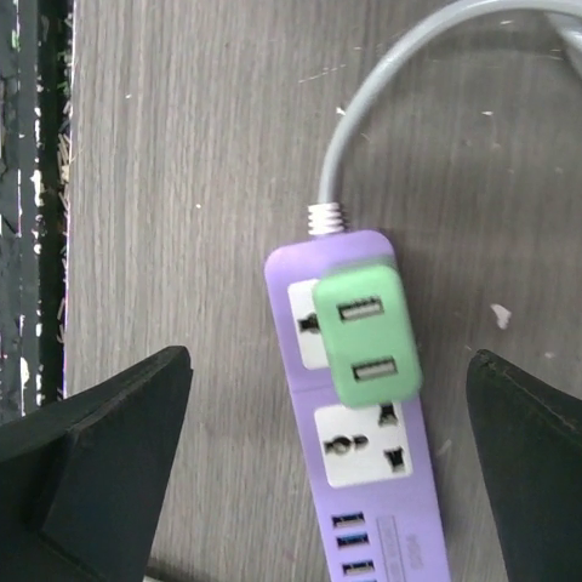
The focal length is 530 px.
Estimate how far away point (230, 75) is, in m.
0.212
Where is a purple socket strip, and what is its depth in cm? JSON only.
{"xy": [378, 485], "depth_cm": 20.5}
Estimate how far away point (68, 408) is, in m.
0.098
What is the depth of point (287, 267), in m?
0.192
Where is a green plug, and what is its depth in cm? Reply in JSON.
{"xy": [367, 336], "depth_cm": 14.8}
